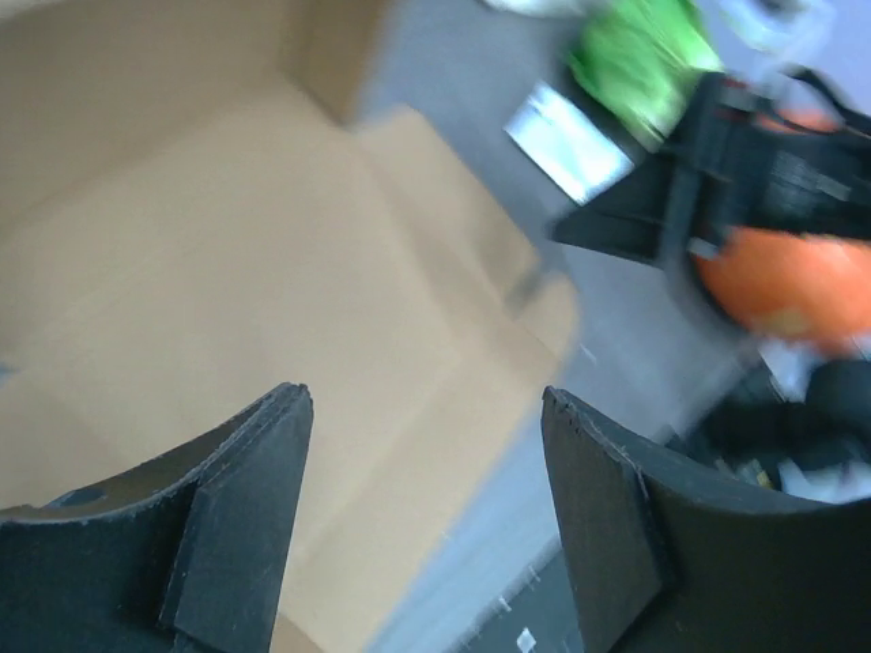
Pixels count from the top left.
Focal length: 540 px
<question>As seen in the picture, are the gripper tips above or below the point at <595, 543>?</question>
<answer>above</answer>
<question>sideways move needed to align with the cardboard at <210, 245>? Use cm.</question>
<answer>left 13.4</answer>
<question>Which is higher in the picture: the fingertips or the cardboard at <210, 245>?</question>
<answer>the cardboard at <210, 245></answer>
